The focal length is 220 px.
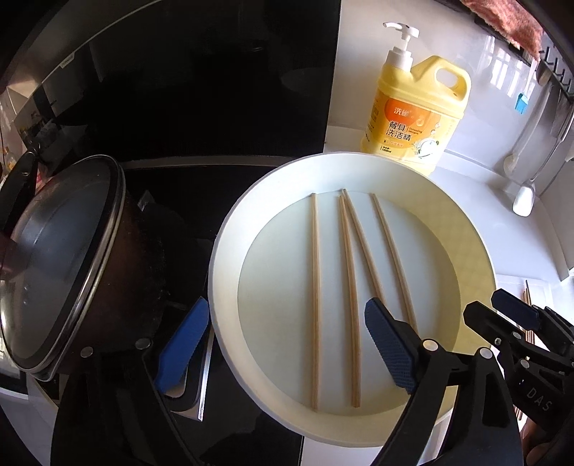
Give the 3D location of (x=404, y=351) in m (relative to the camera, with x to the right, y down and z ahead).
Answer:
(0.045, 0.043, 0.068)

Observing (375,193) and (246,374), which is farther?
(375,193)

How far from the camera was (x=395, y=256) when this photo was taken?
22.6cm

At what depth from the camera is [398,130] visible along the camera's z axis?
0.250 metres

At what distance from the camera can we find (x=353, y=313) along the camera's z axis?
0.642ft

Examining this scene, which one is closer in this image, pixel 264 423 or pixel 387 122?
pixel 264 423

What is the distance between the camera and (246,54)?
0.630 ft

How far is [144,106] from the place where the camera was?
248mm

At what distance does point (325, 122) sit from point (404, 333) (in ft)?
0.922

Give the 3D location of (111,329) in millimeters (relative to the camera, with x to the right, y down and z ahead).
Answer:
(-107, 55, 94)

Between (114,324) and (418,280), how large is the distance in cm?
28.0

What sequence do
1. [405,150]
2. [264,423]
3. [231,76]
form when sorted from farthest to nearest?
[405,150] → [231,76] → [264,423]

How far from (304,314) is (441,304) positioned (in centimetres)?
16.1

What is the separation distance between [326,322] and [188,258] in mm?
147

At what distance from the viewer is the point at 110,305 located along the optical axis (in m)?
0.092

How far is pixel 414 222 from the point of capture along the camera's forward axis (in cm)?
25.4

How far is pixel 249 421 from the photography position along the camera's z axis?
161 mm
